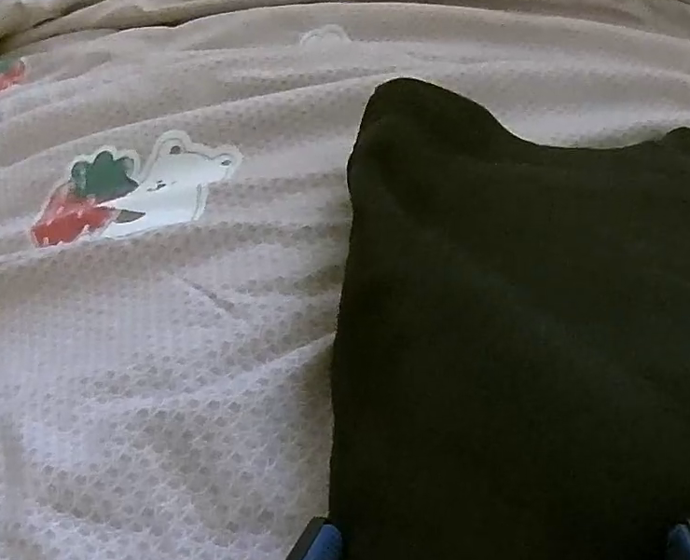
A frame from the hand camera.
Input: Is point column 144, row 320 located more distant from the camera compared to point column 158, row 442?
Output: Yes.
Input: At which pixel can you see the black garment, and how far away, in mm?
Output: column 689, row 354, 129 mm
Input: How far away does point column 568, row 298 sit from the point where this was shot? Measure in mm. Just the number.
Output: 149
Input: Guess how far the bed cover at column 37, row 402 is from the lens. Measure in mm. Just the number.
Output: 168
